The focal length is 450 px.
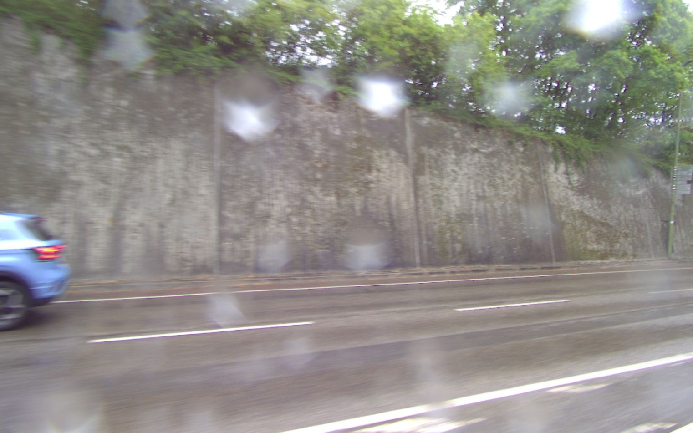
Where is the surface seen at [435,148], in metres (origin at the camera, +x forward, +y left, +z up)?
(14.73, -2.86, 2.11)

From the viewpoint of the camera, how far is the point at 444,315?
7540 mm

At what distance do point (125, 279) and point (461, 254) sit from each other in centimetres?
979

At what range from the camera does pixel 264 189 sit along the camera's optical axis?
1155 centimetres

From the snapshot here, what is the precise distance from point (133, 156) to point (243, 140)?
2732 millimetres

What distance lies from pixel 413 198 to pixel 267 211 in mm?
4758

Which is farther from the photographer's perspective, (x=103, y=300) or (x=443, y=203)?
(x=443, y=203)

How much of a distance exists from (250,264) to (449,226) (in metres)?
6.62

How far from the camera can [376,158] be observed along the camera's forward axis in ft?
44.4

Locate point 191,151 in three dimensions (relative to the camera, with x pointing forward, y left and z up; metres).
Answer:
(10.73, 3.78, 1.51)

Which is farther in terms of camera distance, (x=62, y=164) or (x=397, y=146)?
(x=397, y=146)

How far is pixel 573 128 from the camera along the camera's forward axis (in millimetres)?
19300

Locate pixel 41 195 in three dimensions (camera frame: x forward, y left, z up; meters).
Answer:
(8.98, 6.38, 0.43)

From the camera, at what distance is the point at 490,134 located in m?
16.2

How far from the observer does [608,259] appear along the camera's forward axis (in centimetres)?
1738

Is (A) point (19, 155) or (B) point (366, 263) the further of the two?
(B) point (366, 263)

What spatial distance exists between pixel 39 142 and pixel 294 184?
589 centimetres

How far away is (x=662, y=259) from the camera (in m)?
19.1

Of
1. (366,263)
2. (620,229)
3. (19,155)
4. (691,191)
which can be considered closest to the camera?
(19,155)

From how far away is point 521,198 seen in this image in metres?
16.4

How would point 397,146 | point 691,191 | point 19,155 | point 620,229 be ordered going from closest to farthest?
point 19,155 < point 397,146 < point 620,229 < point 691,191

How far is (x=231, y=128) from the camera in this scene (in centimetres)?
1139

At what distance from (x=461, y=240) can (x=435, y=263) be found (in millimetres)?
1310
